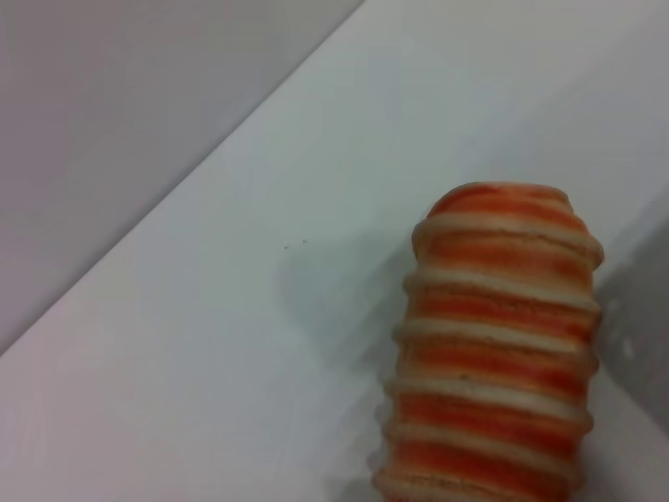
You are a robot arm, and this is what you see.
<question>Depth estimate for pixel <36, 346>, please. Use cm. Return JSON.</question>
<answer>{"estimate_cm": 27.4}</answer>
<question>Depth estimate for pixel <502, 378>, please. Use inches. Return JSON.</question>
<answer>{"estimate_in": 6.7}</answer>
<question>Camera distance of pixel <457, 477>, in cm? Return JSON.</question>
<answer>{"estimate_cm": 16.7}</answer>
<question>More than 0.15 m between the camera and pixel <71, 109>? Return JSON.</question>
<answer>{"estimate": true}</answer>
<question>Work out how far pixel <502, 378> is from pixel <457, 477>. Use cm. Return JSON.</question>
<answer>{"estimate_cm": 2.8}</answer>
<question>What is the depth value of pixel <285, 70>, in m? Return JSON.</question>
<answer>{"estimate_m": 0.288}</answer>
